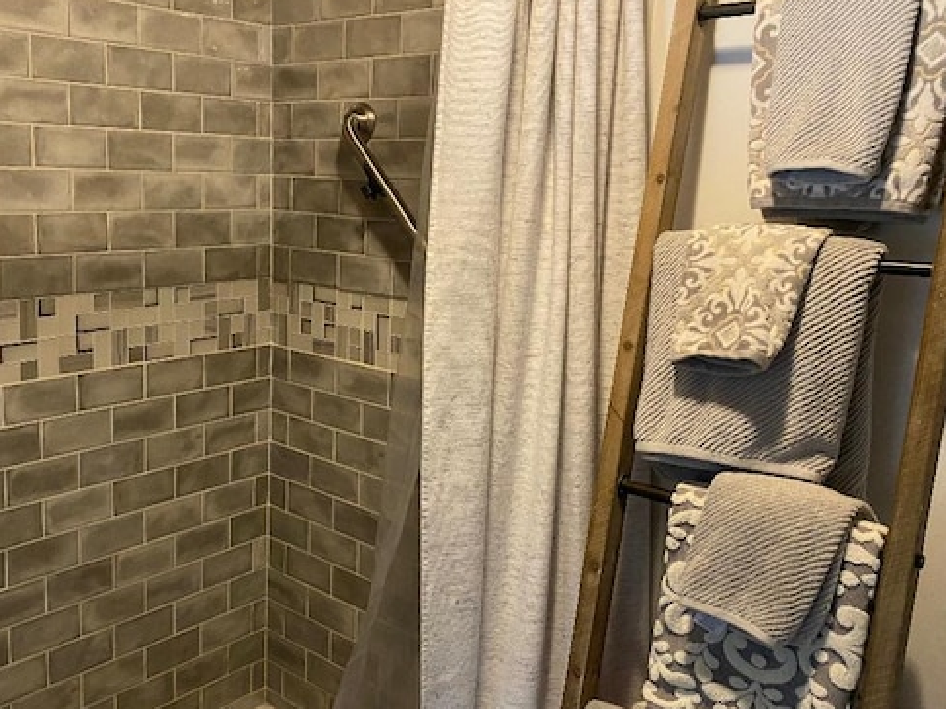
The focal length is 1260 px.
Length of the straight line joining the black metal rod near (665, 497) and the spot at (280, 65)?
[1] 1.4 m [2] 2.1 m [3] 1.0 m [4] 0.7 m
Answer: [1] 1.4 m
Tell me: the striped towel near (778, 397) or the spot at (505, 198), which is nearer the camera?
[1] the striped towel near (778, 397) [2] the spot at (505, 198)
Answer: [1] the striped towel near (778, 397)
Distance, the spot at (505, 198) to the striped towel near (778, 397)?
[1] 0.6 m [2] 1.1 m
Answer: [1] 0.6 m
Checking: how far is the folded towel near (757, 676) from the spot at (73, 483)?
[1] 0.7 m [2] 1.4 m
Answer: [2] 1.4 m
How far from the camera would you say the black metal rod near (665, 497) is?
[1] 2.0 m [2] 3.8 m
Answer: [1] 2.0 m
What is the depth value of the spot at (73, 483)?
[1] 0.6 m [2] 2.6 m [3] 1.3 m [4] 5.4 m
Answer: [2] 2.6 m
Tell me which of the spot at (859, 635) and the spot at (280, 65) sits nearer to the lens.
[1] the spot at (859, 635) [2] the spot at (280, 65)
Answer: [1] the spot at (859, 635)
